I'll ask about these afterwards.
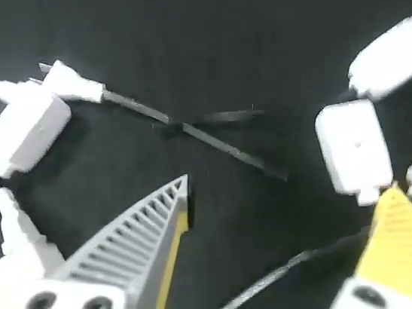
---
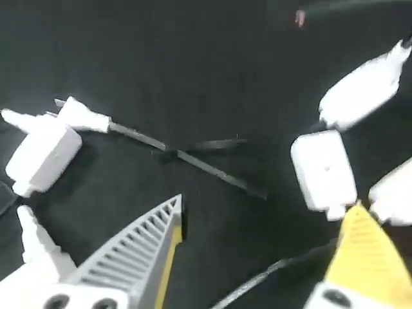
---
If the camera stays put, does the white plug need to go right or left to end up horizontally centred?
Left.
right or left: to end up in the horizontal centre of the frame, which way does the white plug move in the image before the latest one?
Left.
